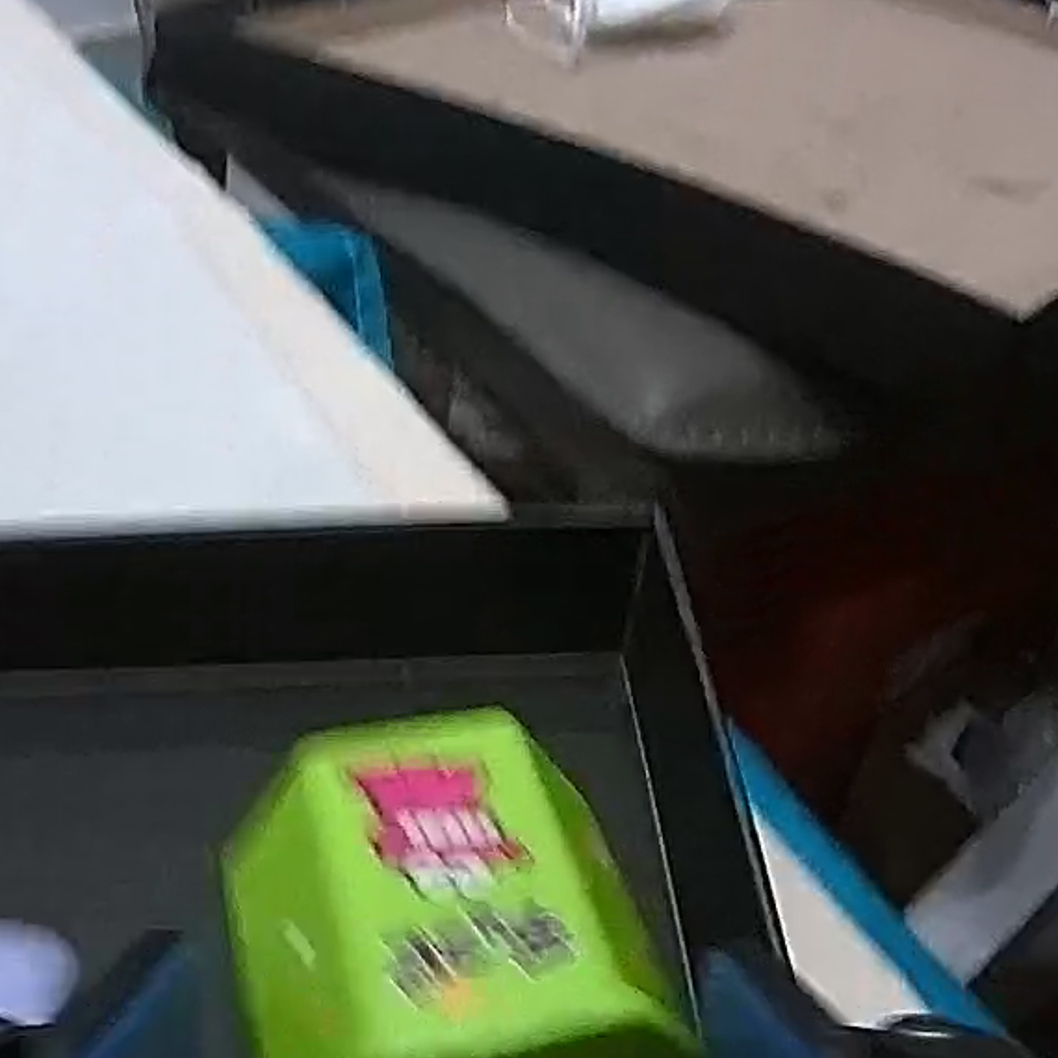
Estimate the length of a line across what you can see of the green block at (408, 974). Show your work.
Physical span ≈ 5.2 cm
Endpoints: (236, 1000), (653, 939)
Span in the image = √((653 - 236)² + (1000 - 939)²) = 421 px
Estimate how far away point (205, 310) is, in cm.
34.0
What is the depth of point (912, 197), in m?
0.450
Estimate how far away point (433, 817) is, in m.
0.165
